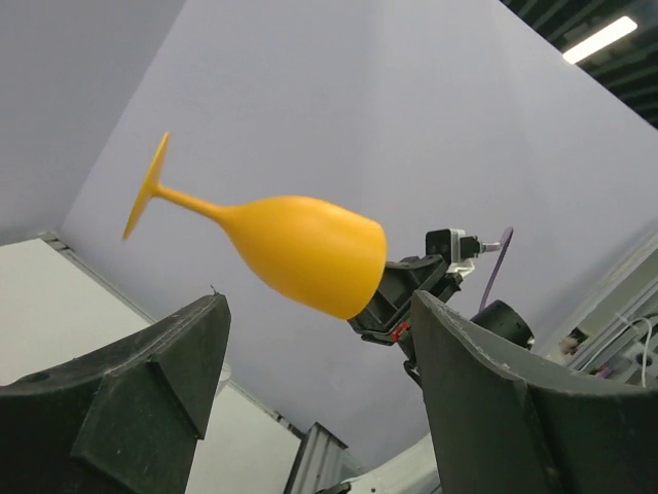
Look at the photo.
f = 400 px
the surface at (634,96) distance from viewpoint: 3077 mm
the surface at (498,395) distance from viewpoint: 67 mm
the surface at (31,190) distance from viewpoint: 770 mm
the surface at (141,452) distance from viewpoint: 80 mm
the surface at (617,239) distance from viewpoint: 813 mm
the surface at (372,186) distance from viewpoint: 826 mm
